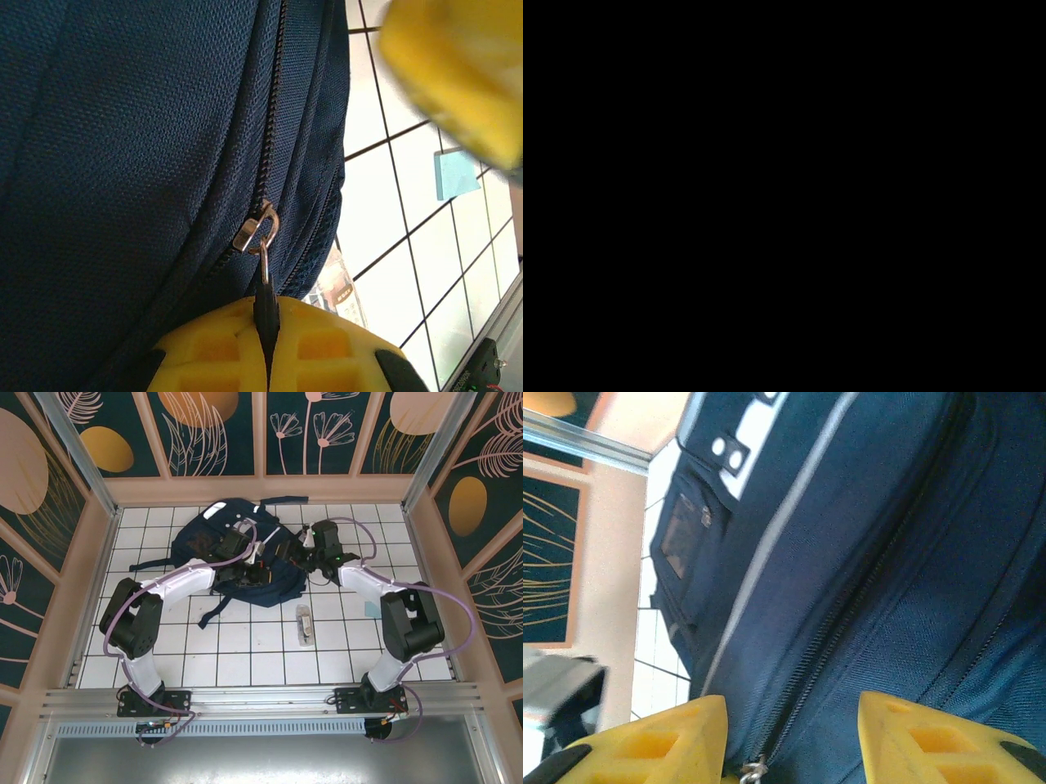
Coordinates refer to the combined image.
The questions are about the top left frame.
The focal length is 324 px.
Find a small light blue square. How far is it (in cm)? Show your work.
Position in the image: (456, 172)
Edges: (452, 149), (459, 195)
Apparent size = √((459 - 452)² + (195 - 149)²) = 47 px
Physical size ≈ 5.6 cm
Distance = focal length · physical size / apparent size = 324 · 5.6 / 47 = 38.6 cm
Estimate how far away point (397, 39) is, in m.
0.093
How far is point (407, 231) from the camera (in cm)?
32.7
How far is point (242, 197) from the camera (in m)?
0.085
